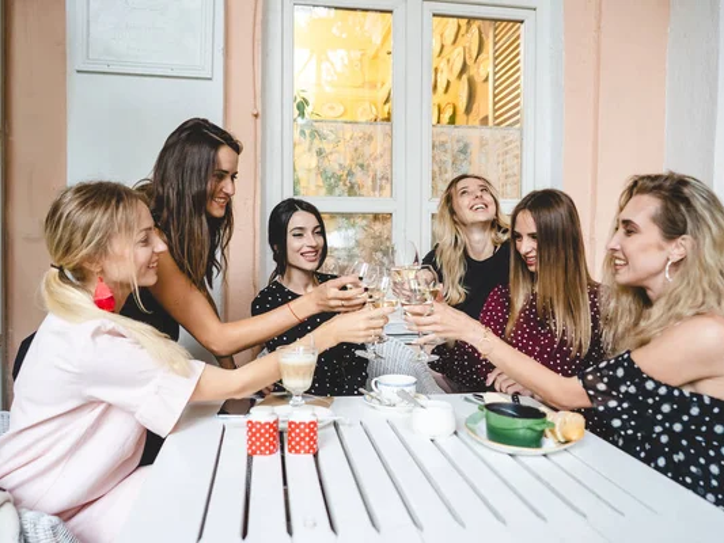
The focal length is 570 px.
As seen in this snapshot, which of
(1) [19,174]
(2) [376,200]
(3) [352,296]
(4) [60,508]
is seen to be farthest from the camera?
(2) [376,200]

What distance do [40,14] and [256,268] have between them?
4.60 feet

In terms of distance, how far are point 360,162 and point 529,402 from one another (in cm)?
177

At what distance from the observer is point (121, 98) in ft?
8.23

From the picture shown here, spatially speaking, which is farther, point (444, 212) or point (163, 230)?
point (444, 212)

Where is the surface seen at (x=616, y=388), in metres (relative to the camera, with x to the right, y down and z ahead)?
(0.62, 0.28, 1.39)

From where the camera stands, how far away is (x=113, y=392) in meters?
1.25

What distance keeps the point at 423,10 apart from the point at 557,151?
3.39 feet

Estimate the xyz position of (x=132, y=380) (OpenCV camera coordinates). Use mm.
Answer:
(-503, 239, 1260)

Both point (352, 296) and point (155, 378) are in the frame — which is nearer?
point (155, 378)

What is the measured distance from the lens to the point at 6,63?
2.42m

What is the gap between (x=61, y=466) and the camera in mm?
1257

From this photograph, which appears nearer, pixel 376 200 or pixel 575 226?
pixel 575 226

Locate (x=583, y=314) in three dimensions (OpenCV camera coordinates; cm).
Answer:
(76, 15, 197)

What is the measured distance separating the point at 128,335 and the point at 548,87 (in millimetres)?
2675

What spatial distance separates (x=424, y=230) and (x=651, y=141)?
1308 millimetres

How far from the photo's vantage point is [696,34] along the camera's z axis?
2943 millimetres

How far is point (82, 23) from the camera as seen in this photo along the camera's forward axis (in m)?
2.46

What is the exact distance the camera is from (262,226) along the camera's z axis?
9.23 ft

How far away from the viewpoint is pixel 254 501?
976 mm

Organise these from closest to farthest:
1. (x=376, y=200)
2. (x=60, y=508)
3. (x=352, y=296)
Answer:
(x=60, y=508), (x=352, y=296), (x=376, y=200)

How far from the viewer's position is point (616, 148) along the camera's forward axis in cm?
305

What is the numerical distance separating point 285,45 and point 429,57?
760 millimetres
